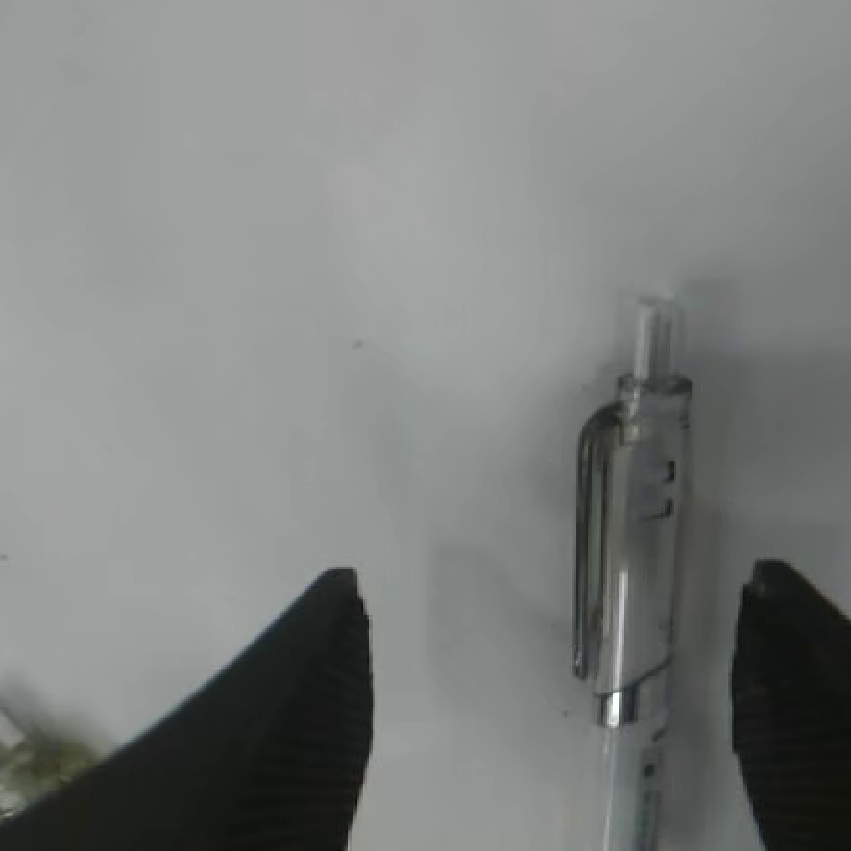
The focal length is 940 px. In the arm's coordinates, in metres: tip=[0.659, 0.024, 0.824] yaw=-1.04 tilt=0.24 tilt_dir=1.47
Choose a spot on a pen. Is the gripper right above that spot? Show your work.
Pen: pixel (634, 440)
Spot straight below the gripper: (568, 529)
Error right in the picture: about 0.009 m
Error up in the picture: about 0.014 m
Picture right, in the arm's axes = (cos(yaw), sin(yaw)) = (cos(-1.04), sin(-1.04)) = (0.506, -0.862)
Picture up, in the arm's axes = (-sin(yaw), cos(yaw)) = (0.862, 0.506)
Move = error right * picture right + error up * picture up = 0.009 * (0.506, -0.862) + 0.014 * (0.862, 0.506) = (0.017, -0.001) m
New position = tip + move = (0.659, 0.024) + (0.017, -0.001) = (0.676, 0.023) m
Distance to move = sqrt(0.017^2 + (-0.001)^2) = 0.017 m
Lined up (within 0.02 m)? 0.017 < 0.02, so yes
